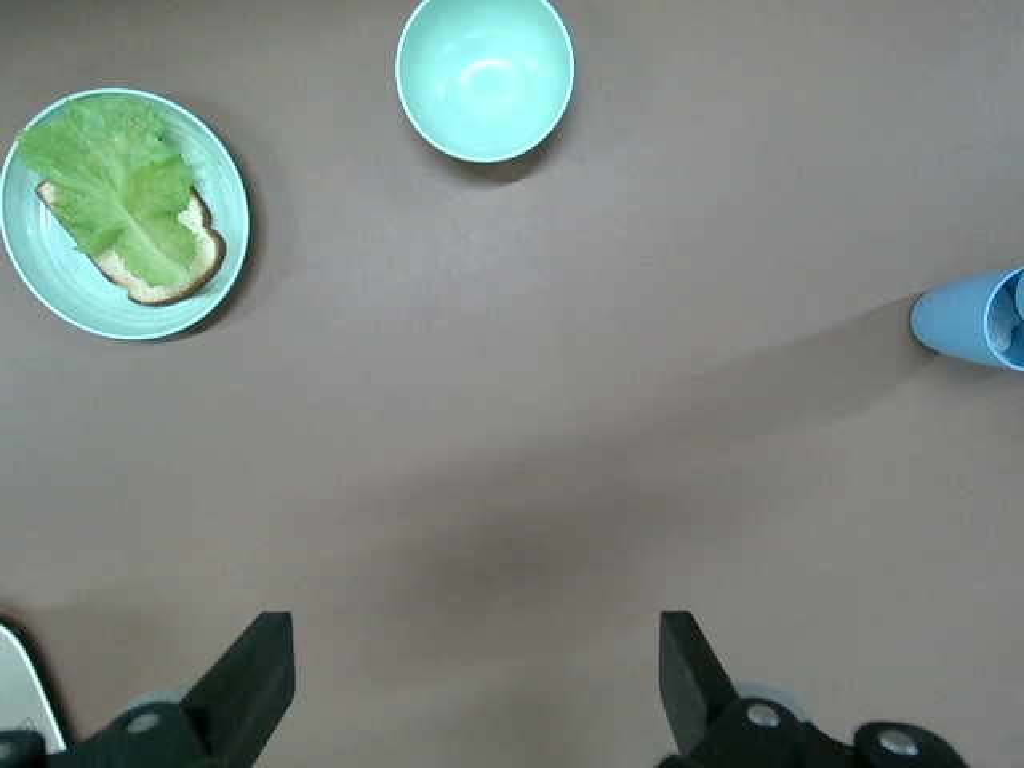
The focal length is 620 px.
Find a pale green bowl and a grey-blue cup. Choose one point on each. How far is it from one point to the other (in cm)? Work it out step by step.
Pale green bowl: pixel (485, 68), depth ≈ 50.1 cm
Grey-blue cup: pixel (951, 319), depth ≈ 48.5 cm
Gap in the image plane ≈ 42.2 cm
Depth gap = 50.1 - 48.5 = 1.6 cm
Straight-line distance = √(gap in the image plane² + depth gap²) = √(42.2² + 1.6²) = 42.2 cm
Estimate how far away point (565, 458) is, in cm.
55.3
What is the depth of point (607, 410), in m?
0.548
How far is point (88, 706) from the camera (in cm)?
57.9
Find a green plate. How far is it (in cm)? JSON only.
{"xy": [58, 272], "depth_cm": 51.7}
